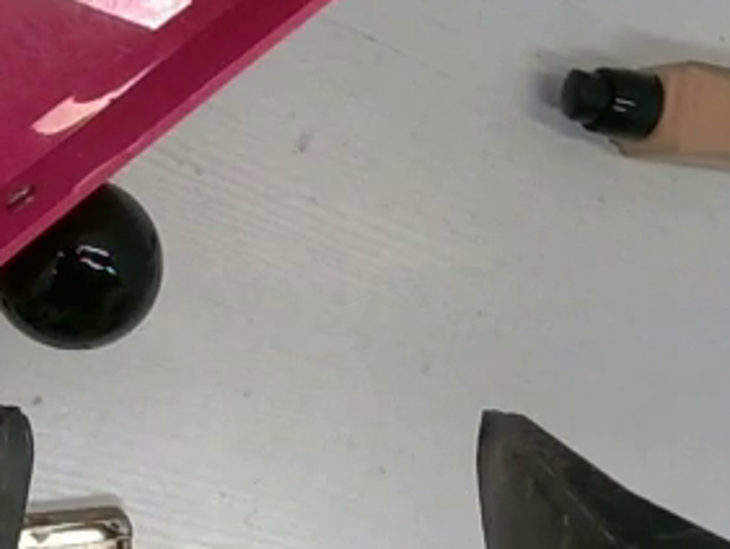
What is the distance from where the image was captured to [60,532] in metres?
0.311

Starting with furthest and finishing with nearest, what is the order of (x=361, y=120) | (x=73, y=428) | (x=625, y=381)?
1. (x=625, y=381)
2. (x=361, y=120)
3. (x=73, y=428)

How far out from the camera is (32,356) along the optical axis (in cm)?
30.7

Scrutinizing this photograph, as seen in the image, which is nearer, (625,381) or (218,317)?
(218,317)

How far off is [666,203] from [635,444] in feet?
0.301

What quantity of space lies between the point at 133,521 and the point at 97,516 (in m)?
0.013

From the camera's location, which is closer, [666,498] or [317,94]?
[317,94]

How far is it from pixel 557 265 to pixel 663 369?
63 mm

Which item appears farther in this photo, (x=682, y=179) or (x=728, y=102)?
(x=682, y=179)

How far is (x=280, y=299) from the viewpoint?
0.337m

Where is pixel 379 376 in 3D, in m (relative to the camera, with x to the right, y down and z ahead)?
(0.005, 0.036, 0.352)

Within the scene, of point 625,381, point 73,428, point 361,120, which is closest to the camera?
point 73,428

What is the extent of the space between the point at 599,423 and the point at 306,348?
121 millimetres

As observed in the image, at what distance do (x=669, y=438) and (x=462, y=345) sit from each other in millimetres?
99

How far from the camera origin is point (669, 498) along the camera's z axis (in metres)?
0.403

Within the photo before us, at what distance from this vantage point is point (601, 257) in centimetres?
38.2

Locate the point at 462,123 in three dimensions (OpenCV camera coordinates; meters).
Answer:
(0.033, -0.052, 0.356)

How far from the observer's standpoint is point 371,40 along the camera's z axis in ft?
1.120

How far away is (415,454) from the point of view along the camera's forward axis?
1.181ft

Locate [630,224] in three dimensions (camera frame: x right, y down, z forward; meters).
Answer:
(0.097, -0.018, 0.385)

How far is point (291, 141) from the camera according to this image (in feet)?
1.094

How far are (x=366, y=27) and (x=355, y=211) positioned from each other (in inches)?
2.38

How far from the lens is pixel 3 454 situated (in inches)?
5.30
